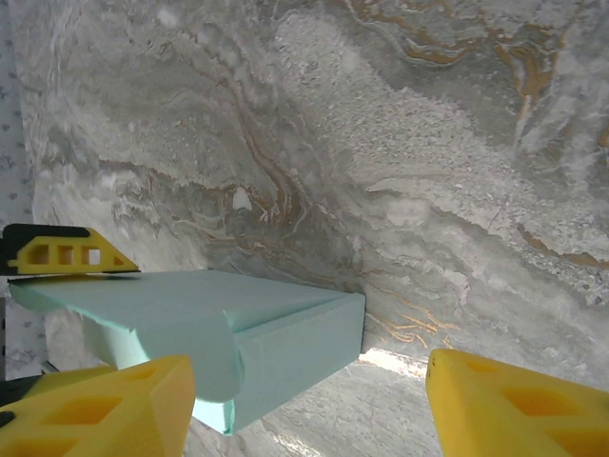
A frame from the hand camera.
In this picture, how far from the camera is the box seen at (x=286, y=327)?

around 0.164 metres

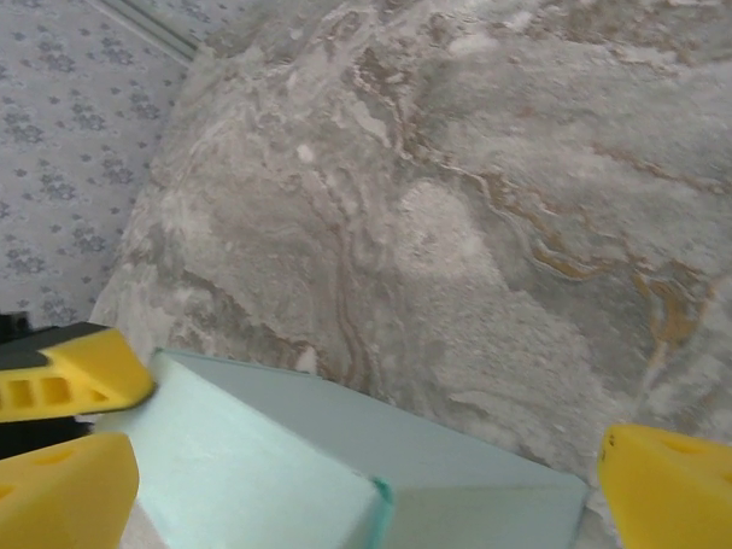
In this picture, how far from the camera is the box seen at (x=288, y=466)?

around 0.112 metres

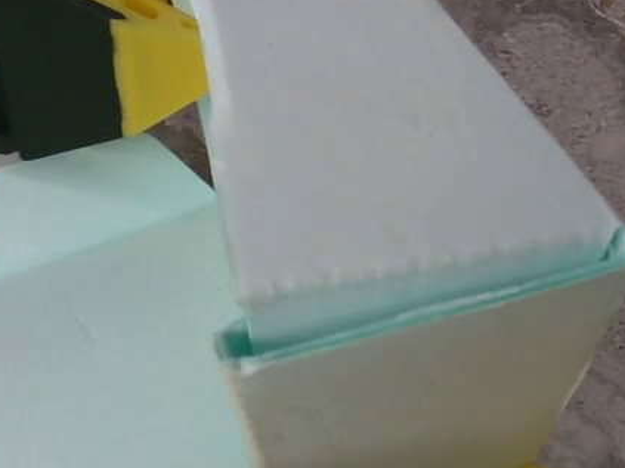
In this picture, how far from the camera is the spot at pixel (x=175, y=33)?

around 0.167 metres

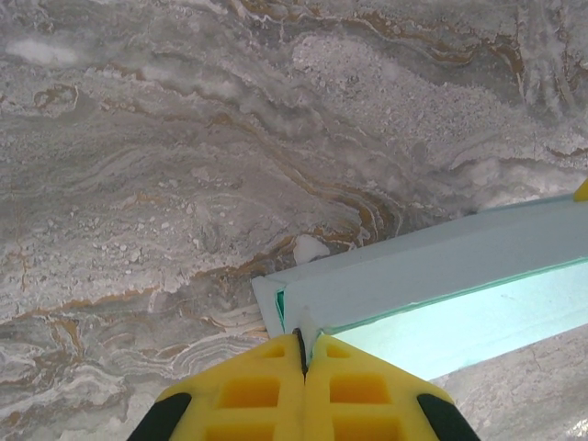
In this picture, how far from the camera is the grey-and-brown marbled table seen at (x=185, y=166)?

around 0.203 metres

